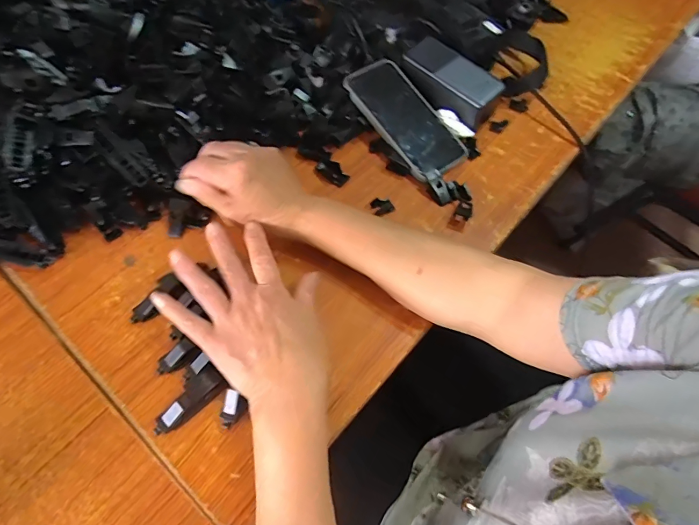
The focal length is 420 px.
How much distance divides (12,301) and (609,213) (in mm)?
1171

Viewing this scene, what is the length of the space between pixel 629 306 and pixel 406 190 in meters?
0.271

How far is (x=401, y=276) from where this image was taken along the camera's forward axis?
39.0 centimetres

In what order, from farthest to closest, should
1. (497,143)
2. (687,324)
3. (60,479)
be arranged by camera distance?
(497,143) → (60,479) → (687,324)

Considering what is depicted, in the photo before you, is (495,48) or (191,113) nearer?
(191,113)

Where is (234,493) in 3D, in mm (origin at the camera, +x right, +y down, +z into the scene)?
(-90, 181, 327)

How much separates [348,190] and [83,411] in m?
0.336

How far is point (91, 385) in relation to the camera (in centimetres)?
36.2

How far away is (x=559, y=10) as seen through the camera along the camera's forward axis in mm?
705

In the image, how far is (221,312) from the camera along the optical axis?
0.347 m

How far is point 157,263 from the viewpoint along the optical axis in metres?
0.423

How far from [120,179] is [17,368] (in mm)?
199

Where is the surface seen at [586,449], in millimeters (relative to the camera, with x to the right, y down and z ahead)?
(135, 107, 241)

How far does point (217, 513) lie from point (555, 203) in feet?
4.033

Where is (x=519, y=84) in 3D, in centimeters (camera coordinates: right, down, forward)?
(22.9, -24.0, 56.8)

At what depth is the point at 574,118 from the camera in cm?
58.3

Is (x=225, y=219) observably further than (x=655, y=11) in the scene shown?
No

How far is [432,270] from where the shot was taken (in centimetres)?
38.0

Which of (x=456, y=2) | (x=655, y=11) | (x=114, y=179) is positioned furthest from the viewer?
(x=655, y=11)

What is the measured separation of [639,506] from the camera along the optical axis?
0.179m

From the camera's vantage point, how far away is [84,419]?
349 mm

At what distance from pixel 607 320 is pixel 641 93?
0.665m

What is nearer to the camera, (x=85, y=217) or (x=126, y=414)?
(x=126, y=414)
